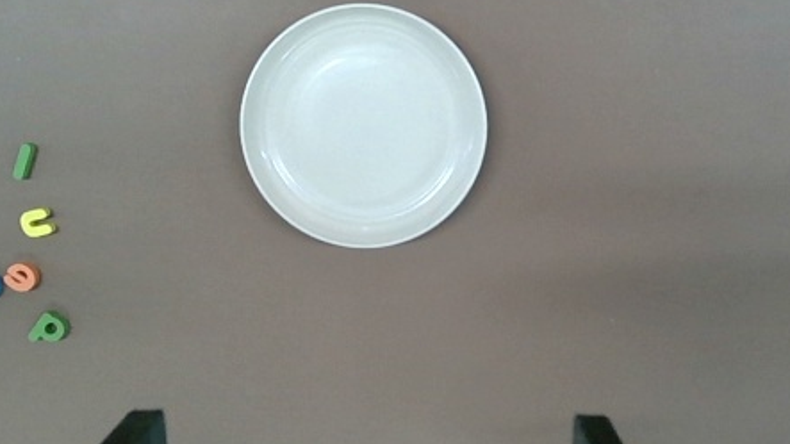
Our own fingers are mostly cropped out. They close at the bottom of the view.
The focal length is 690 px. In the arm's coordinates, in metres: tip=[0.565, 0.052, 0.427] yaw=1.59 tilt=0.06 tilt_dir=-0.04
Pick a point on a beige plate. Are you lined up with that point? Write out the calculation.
Beige plate: pixel (364, 125)
Spot straight below the gripper: (405, 162)
Gap right in the picture ≈ -0.033 m
Gap up in the picture ≈ 0.031 m
Picture right, in the arm's axes = (cos(yaw), sin(yaw)) = (cos(1.59), sin(1.59)) = (-0.019, 1.000)
Picture up, in the arm's axes = (-sin(yaw), cos(yaw)) = (-1.000, -0.019)
Move = gap right × picture right + gap up × picture up = -0.033 × (-0.019, 1.000) + 0.031 × (-1.000, -0.019) = (-0.030, -0.034) m
New position = tip + move = (0.565, 0.052) + (-0.030, -0.034) = (0.535, 0.018) m
Length of the move = √((-0.030)² + (-0.034)²) = 0.045 m
Lined up (within 0.02 m)? 0.045 ≥ 0.02, so no
